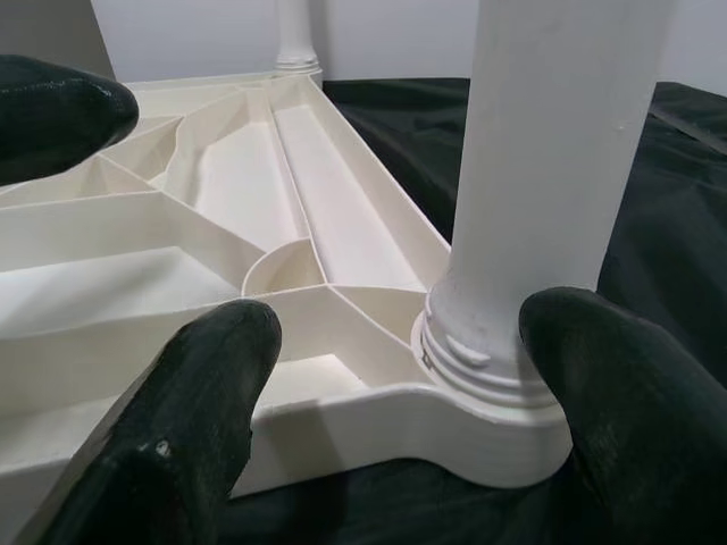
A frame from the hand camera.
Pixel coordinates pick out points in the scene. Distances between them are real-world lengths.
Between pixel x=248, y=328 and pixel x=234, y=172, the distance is 28cm.
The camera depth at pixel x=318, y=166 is 33cm.
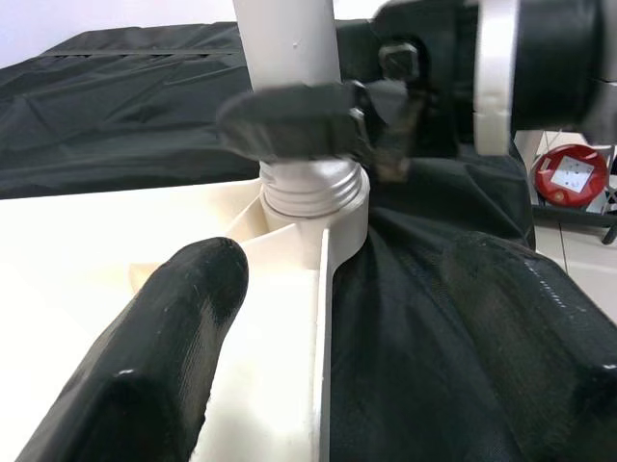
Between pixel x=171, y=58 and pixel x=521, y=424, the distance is 54cm.
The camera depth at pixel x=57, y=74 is 46cm.
